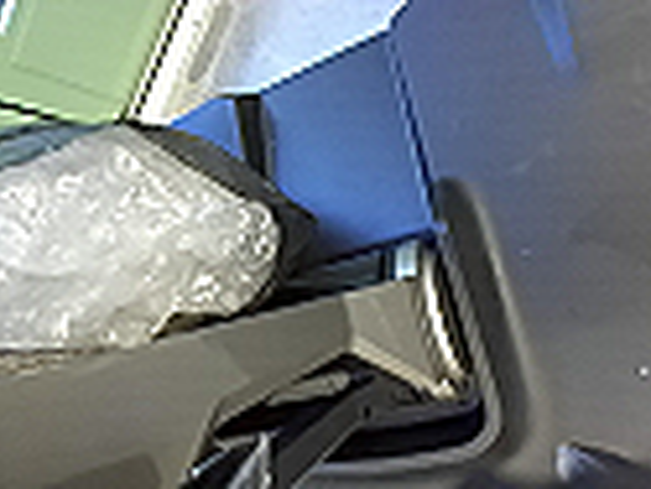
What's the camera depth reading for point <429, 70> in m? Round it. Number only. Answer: 0.43
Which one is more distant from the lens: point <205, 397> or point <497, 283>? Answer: point <497, 283>
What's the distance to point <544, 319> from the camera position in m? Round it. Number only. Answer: 0.34
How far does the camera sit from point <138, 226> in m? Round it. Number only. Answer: 0.24
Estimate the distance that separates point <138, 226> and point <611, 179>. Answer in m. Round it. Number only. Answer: 0.33
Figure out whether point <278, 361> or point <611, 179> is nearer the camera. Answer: point <278, 361>
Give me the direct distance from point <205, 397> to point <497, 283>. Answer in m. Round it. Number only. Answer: 0.26
